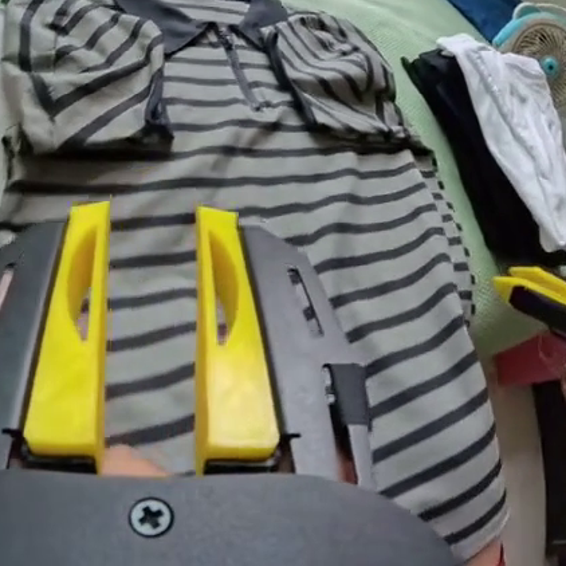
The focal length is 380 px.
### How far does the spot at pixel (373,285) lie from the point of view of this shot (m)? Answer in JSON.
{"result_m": 0.405}

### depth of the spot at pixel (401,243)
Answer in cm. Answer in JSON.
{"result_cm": 45.1}

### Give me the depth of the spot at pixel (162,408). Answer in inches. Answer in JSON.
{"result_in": 10.4}

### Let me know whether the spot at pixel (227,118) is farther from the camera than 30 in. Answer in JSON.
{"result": false}

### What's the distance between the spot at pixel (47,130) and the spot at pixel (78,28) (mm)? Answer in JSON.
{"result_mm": 164}

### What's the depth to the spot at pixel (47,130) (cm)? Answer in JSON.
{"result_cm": 25.3}

